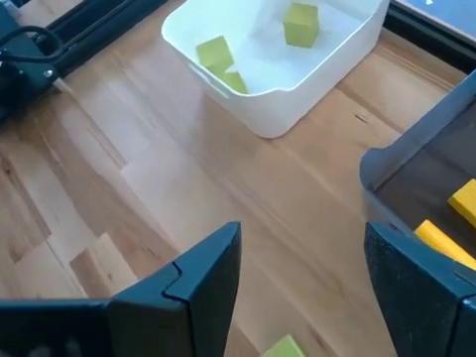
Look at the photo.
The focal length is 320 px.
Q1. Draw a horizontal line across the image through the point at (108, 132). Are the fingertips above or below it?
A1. below

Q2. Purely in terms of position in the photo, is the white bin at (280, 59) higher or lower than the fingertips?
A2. higher

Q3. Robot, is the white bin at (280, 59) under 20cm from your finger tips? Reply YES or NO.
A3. NO

